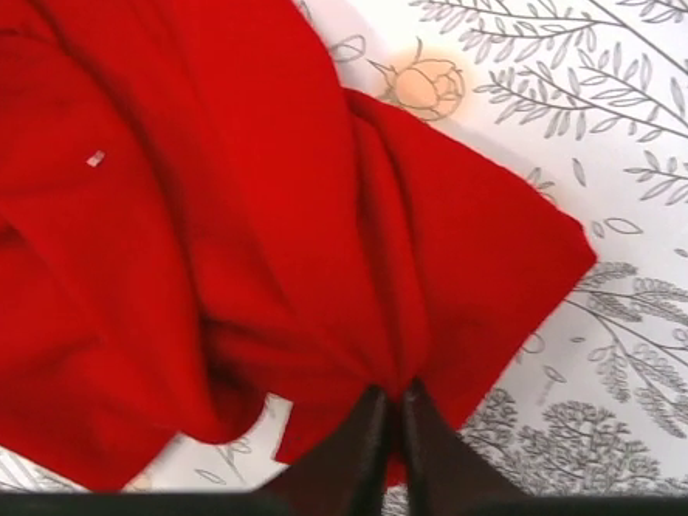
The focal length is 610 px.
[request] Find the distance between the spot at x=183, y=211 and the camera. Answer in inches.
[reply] 6.4 inches
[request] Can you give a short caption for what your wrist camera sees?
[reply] Gripper pinching red cloth over a leafy-patterned surface
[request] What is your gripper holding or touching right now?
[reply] A piece of red fabric
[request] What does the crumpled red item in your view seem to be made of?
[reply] It seems to be made of a soft, thin woven or knitted fabric.
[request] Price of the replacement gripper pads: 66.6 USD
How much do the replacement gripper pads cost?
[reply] The replacement gripper pads cost 66.6 USD.
